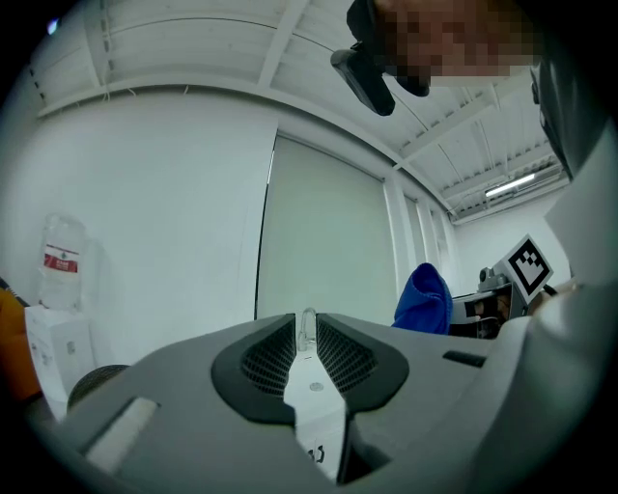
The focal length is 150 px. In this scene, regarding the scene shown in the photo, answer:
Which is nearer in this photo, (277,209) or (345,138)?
(277,209)

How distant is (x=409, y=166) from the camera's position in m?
1.855

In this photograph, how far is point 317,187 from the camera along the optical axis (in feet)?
4.529

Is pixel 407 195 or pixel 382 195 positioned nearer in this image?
pixel 382 195

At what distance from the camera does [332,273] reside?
122.3 centimetres

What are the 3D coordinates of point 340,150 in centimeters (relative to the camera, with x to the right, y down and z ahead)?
(39.9, -116.3, 157.8)

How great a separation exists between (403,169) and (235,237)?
2.621 meters

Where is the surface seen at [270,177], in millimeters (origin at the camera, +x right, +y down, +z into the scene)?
(-323, -594, 1187)

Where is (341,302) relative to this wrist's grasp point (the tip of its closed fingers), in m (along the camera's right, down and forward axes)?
(0.283, 0.449, 1.085)

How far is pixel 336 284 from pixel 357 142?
1.731 metres

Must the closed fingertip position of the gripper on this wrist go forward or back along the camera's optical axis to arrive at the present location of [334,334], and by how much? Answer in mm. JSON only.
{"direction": "back", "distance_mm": 26}

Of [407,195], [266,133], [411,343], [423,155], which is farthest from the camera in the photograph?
[407,195]

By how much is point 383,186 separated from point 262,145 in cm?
181.0

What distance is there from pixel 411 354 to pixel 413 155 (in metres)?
2.492

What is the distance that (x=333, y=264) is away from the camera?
124.9 cm

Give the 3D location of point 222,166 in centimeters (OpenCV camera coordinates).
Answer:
(-59.1, -54.5, 85.5)

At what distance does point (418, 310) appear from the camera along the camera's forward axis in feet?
0.477

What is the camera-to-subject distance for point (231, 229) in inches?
31.40

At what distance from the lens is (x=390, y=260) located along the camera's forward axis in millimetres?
1640

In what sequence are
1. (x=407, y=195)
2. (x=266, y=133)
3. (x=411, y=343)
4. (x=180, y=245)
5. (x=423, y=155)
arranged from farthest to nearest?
(x=407, y=195)
(x=423, y=155)
(x=266, y=133)
(x=180, y=245)
(x=411, y=343)

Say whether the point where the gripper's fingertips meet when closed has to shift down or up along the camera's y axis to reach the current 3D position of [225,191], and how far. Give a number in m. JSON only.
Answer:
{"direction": "up", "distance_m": 0.395}

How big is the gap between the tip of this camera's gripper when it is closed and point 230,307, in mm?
769

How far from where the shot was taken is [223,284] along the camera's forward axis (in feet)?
2.310

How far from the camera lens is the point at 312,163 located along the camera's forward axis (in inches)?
56.49

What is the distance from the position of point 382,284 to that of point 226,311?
4.947ft

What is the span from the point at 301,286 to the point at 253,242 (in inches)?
19.26

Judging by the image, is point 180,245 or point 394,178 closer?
point 180,245
